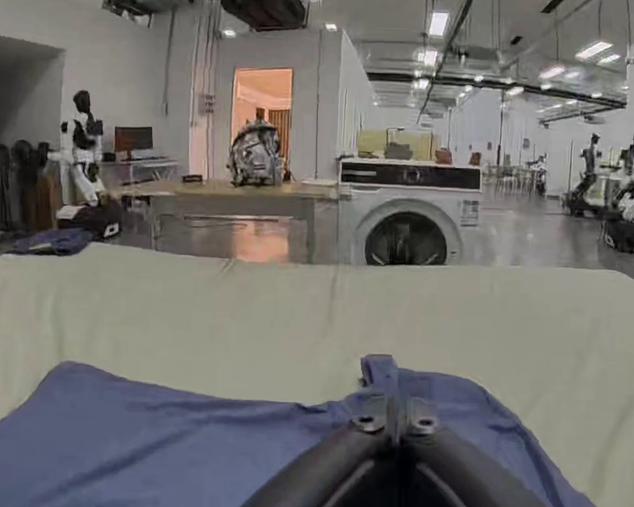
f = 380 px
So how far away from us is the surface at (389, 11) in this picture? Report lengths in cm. Roughly 705.1 centimeters.
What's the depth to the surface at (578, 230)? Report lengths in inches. 175.3 inches.
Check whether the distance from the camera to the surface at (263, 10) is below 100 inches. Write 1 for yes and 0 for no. 0
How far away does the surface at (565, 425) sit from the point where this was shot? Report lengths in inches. The depth is 14.0 inches.
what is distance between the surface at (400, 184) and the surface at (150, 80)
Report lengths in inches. 234.8 inches
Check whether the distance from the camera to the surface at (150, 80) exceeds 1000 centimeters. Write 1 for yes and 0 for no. 0
